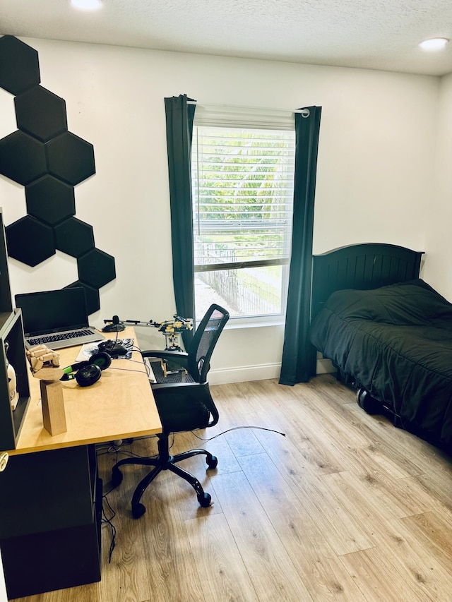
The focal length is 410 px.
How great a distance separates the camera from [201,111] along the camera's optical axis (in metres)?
3.07

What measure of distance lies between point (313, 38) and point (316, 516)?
9.64 ft

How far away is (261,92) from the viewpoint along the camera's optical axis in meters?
3.16

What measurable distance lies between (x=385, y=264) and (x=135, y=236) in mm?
2248

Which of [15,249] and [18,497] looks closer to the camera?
[18,497]

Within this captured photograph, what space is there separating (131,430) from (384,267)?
2.96 metres

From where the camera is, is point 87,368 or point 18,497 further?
point 87,368

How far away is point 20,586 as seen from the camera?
5.42 ft

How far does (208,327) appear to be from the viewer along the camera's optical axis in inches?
89.7

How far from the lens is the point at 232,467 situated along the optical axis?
8.09 feet

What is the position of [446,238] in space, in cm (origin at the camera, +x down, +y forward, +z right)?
(-56, 359, 195)

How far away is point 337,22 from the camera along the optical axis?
2.47 metres

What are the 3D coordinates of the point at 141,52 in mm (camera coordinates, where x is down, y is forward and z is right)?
(-1752, 2855, -595)

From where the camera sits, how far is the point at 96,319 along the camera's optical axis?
10.2 feet

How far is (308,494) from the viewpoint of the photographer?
7.33ft

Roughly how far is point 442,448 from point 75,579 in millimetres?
2191

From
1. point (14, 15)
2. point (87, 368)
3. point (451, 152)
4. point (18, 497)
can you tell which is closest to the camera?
point (18, 497)

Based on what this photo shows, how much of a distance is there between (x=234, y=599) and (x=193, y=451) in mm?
854

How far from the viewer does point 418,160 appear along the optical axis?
3.67 metres

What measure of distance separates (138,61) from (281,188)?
1430 millimetres

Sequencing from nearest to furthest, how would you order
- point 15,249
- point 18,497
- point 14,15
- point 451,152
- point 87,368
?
point 18,497 → point 87,368 → point 14,15 → point 15,249 → point 451,152

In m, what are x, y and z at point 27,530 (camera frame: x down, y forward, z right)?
(0.90, 1.59, -0.78)

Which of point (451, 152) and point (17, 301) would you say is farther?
point (451, 152)
